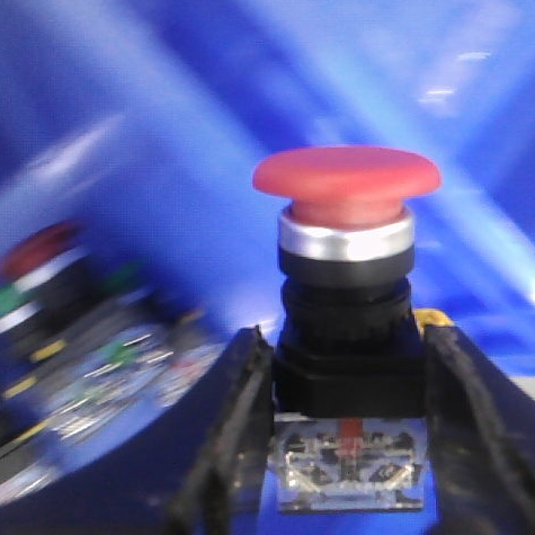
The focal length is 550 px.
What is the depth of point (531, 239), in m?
0.411
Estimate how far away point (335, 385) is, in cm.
10.6
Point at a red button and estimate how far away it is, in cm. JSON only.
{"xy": [340, 186], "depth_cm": 9.6}
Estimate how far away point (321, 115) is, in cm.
20.0
